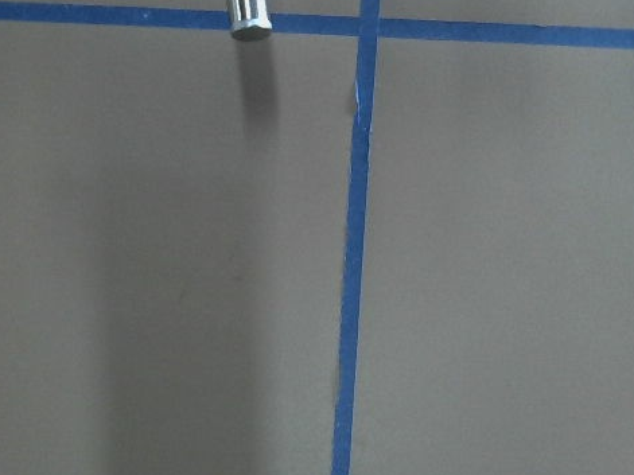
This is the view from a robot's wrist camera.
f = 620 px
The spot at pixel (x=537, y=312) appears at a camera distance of 33.4 cm.
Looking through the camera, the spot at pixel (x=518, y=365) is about 33.8 cm away.
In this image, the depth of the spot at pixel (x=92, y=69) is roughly 32.9 cm.
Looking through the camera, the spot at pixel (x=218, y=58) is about 32.6 cm away.
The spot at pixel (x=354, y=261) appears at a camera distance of 33.5 cm.
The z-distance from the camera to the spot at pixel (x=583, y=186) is 32.6 cm.
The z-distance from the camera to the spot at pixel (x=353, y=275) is 33.6 cm.
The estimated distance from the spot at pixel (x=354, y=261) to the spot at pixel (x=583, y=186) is 12.6 cm.
